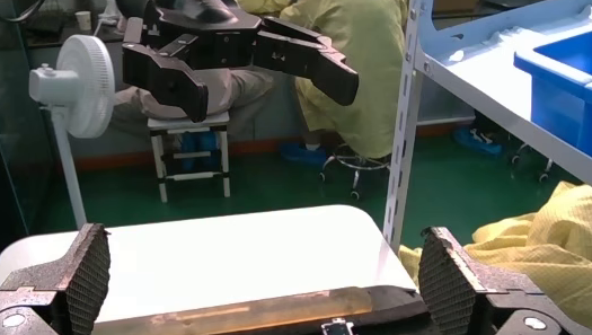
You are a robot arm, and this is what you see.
Looking through the camera, the spot at pixel (526, 237) is about 31.2 inches away.
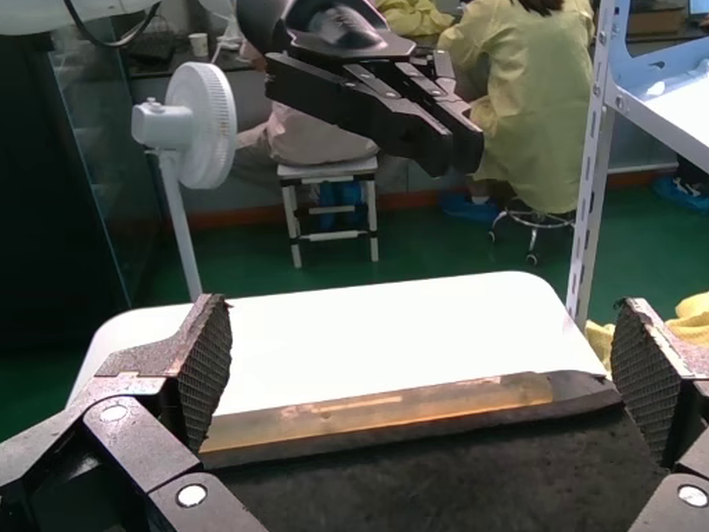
Looking through the camera, the spot at pixel (546, 347) is about 26.8 inches away.
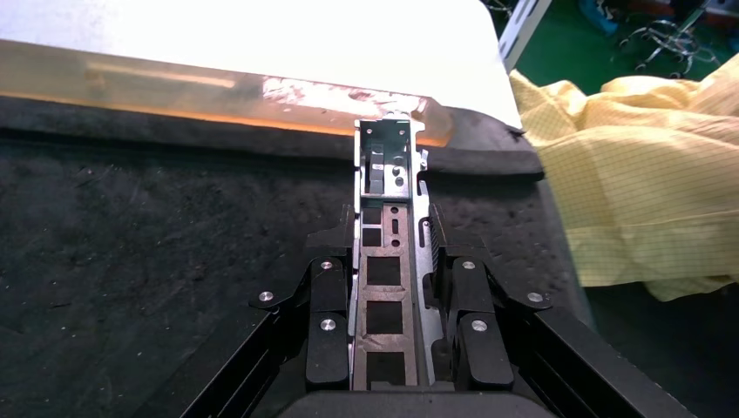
Looking through the camera, the spot at pixel (515, 136) is about 11.6 inches away.
